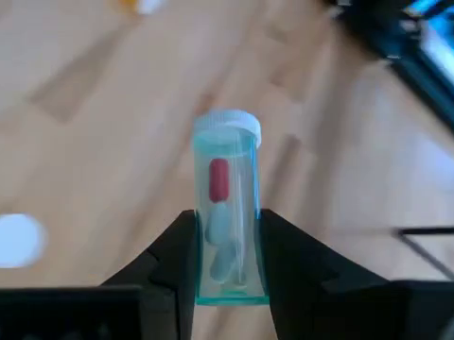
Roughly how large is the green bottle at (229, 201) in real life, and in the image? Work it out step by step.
True size ≈ 6.3 cm
Opposite edges: (227, 109), (232, 305)
Apparent size = sqrt((232 - 227)^2 + (305 - 109)^2) = 196 px
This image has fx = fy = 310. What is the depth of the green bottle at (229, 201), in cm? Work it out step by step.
Distance from the camera = focal length * true size / apparent size = 310 * 6.3 / 196 = 10.0 cm
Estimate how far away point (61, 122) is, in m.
0.228
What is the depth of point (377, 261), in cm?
36.2
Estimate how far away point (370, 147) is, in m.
0.398
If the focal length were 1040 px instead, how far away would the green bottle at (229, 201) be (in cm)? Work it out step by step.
Distance from the camera = focal length * true size / apparent size = 1040 * 6.3 / 196 = 33.4 cm
